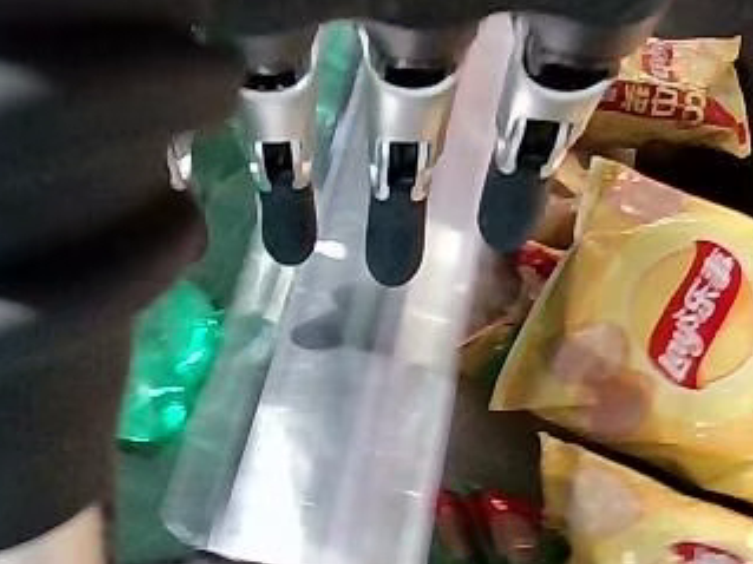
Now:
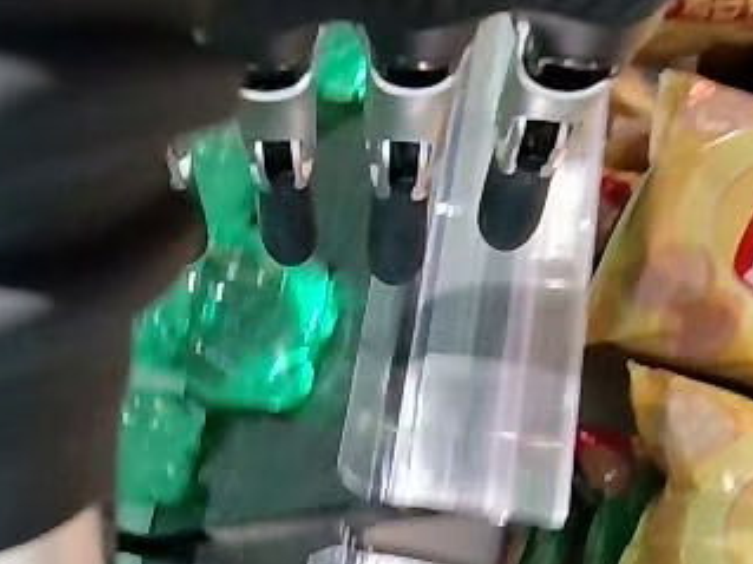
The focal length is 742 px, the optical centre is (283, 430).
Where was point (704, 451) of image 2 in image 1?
[608, 529]
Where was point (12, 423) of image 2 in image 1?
on the gripper
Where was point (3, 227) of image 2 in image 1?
on the gripper
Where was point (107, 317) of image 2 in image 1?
on the gripper
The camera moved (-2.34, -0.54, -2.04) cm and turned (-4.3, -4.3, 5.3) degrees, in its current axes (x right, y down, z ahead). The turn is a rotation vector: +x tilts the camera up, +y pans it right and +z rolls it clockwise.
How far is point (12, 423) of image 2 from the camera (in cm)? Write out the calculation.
Match in image 1: it moves with the camera, so can't triangulate
Estimated depth ≈ 5.8 cm
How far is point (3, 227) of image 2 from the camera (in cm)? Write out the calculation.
Match in image 1: it moves with the camera, so can't triangulate
Estimated depth ≈ 5.0 cm
